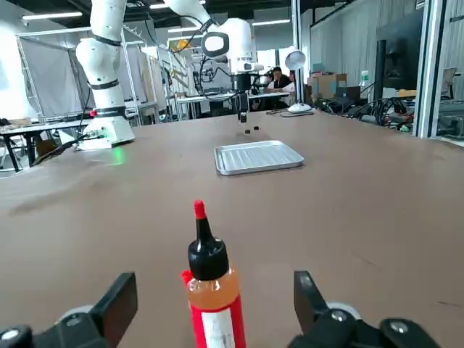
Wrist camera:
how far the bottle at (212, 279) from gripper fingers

0.5 centimetres.

